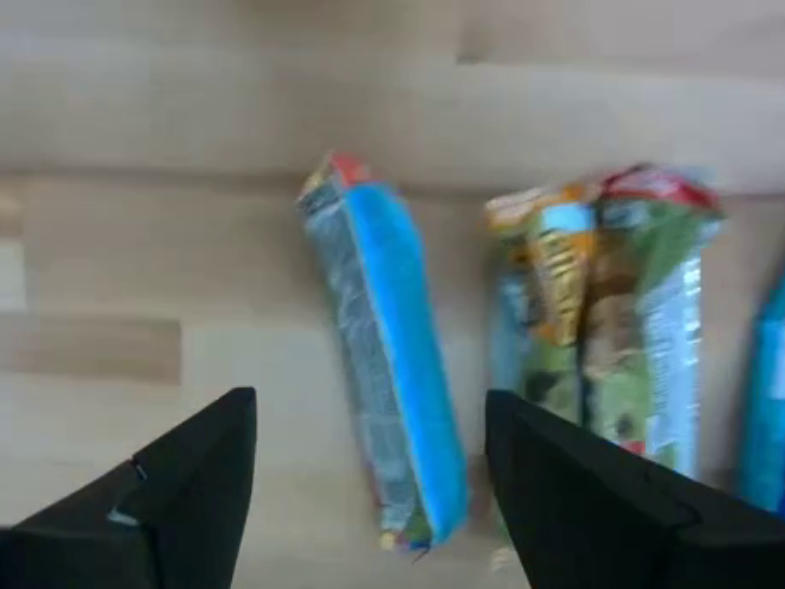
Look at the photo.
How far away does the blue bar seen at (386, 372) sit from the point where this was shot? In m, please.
About 0.164 m from the camera.
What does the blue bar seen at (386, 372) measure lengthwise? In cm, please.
12.4 cm, roughly.
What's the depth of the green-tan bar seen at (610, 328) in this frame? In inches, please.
About 6.8 in from the camera.
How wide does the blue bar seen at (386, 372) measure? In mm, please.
About 31 mm.
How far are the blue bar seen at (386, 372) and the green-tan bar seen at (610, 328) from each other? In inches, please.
Straight line: 2.8 in.
